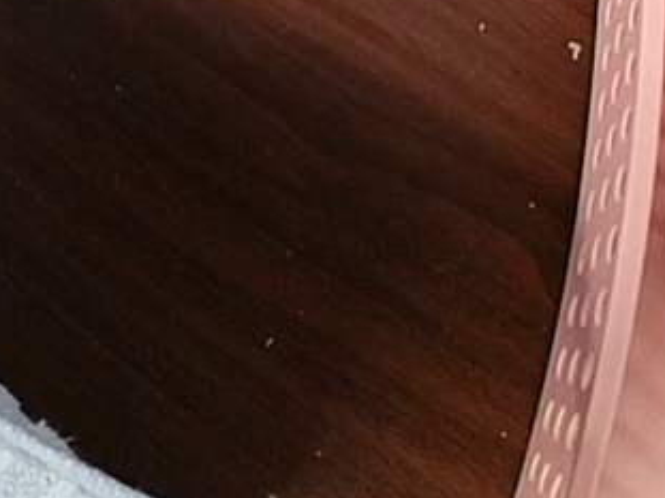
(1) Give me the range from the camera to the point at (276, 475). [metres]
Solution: 0.218 m
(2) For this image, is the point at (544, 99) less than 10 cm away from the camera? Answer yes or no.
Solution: no
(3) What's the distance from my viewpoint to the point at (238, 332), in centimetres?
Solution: 22.3 cm
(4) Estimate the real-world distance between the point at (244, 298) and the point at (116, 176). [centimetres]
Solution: 5.9 cm
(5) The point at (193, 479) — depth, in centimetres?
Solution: 21.9 cm
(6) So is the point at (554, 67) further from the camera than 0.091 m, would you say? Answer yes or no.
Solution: yes
